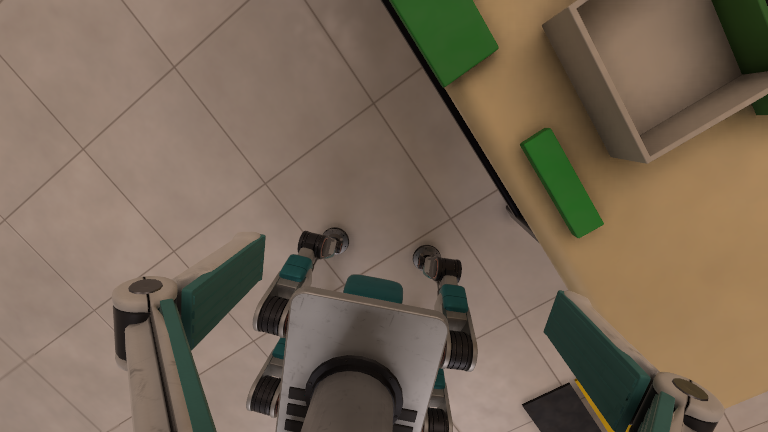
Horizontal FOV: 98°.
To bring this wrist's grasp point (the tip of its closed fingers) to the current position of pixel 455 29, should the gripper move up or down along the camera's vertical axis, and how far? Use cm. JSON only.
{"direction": "up", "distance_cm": 20.5}

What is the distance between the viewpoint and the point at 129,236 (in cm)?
122.8

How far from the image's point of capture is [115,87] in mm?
1084

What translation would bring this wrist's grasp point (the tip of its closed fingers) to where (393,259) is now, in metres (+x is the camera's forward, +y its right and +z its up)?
(1.024, 0.022, -0.120)

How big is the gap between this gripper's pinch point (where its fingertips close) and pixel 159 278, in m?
0.10

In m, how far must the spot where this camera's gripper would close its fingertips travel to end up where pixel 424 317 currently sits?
0.48

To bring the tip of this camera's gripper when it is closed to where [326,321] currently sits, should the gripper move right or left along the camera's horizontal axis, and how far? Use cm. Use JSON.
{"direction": "left", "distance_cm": 12.0}

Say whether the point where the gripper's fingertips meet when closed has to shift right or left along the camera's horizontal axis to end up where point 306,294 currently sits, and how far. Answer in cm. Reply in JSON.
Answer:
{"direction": "left", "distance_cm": 15.4}

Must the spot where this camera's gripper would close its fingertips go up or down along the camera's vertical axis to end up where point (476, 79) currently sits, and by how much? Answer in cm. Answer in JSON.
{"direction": "up", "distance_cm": 16.9}

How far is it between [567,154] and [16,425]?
7.908ft

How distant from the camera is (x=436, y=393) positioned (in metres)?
0.84

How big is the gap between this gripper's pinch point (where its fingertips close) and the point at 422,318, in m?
0.48

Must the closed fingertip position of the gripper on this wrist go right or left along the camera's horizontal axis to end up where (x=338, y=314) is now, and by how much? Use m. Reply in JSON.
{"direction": "left", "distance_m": 0.096}

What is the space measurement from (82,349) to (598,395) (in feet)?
6.17

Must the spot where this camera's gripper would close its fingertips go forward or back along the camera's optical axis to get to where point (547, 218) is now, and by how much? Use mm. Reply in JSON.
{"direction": "forward", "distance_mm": 201}

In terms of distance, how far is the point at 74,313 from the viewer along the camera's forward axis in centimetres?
133.5

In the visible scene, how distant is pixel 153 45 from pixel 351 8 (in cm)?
62.6

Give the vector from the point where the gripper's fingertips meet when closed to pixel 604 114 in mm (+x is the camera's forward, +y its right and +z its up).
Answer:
(141, 191, 127)

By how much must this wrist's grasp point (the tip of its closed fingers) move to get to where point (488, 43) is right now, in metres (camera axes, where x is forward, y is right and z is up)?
(0.143, 0.085, 0.193)

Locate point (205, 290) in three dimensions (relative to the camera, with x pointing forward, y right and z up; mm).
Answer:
(117, -62, -26)
